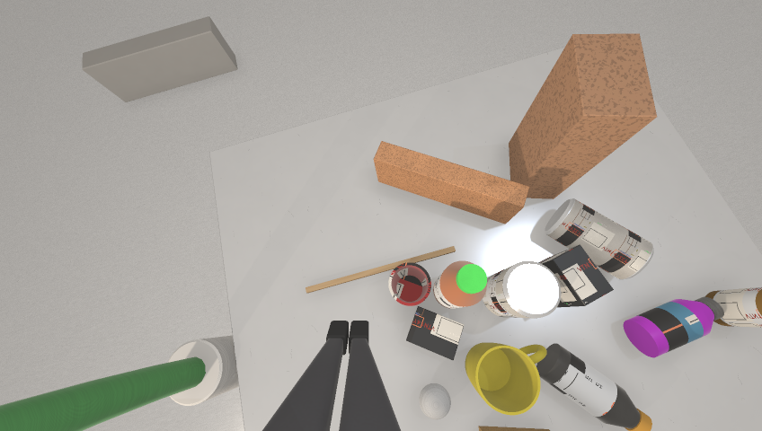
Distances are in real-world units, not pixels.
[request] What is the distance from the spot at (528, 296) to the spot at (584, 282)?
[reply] ~80 millimetres.
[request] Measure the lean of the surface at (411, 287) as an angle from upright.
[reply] ~90 degrees.
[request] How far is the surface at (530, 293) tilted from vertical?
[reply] ~90 degrees.
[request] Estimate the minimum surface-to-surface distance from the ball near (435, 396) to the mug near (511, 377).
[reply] ~34 millimetres.
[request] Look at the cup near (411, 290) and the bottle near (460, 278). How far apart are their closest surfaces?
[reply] ~9 millimetres.
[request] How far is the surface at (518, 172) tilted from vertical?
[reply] ~0 degrees.
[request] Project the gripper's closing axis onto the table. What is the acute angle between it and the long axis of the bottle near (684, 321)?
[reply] ~22 degrees.
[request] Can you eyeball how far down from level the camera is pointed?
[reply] ~72 degrees.
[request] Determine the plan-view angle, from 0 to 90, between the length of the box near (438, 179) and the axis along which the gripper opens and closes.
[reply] ~22 degrees.
